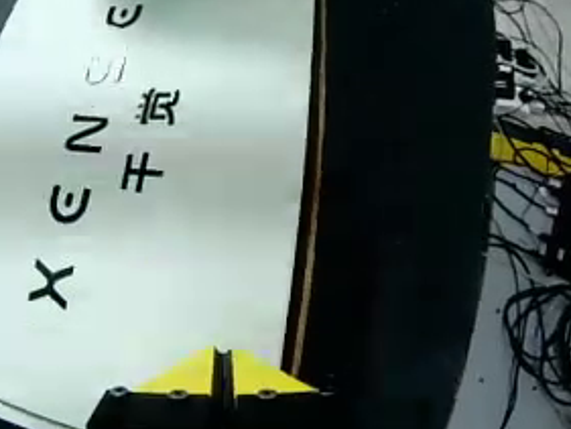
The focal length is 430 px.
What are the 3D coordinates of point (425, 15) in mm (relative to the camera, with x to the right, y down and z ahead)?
(75, -100, 197)

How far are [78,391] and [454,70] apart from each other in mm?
205

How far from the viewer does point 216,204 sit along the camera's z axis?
0.429ft

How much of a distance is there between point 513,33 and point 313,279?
1.320 meters

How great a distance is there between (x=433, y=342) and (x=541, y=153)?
1.018m

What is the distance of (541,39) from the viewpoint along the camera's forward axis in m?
1.118

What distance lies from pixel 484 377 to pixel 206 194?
0.839m

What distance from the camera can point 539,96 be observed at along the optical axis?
1.024 m

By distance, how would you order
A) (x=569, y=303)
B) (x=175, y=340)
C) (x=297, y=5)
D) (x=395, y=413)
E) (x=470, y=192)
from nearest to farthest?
(x=395, y=413), (x=175, y=340), (x=297, y=5), (x=470, y=192), (x=569, y=303)

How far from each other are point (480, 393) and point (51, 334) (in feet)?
2.815

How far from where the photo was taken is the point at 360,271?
163mm

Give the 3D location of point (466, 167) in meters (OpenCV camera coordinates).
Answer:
(0.079, -0.019, 0.175)

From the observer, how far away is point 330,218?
0.168 metres

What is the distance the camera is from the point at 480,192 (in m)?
0.172

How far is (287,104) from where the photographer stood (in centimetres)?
14.0

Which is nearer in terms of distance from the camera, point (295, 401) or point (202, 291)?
point (295, 401)

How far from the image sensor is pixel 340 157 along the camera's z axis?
0.175m

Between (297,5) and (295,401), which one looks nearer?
(295,401)

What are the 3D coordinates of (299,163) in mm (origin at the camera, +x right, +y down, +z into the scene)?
(5, -16, 135)

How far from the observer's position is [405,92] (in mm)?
184

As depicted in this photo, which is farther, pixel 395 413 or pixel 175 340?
pixel 175 340

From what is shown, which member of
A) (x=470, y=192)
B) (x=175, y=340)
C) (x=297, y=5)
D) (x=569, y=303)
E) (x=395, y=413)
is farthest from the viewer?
(x=569, y=303)

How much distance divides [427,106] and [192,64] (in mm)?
105
